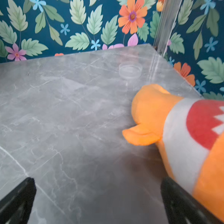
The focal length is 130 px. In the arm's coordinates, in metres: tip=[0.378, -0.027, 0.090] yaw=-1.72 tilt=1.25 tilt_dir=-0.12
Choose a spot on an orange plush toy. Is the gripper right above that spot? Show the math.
Orange plush toy: at (202, 142)
Going straight down, the gripper lands at: (100, 208)
Offset right in the image ~ 0.089 m
Offset up in the image ~ 0.028 m
Image right, in the arm's axes = (cos(yaw), sin(yaw)) = (cos(-1.72), sin(-1.72)) = (-0.149, -0.989)
Image up, in the arm's axes = (-sin(yaw), cos(yaw)) = (0.989, -0.149)
Move = offset right * image right + offset up * image up = 0.089 * (-0.149, -0.989) + 0.028 * (0.989, -0.149) = (0.014, -0.092) m
New position = tip + move = (0.378, -0.027) + (0.014, -0.092) = (0.392, -0.119) m
Length of the move = sqrt(0.014**2 + (-0.092)**2) = 0.093 m
Lined up (within 0.02 m)? 0.093 >= 0.02, so no
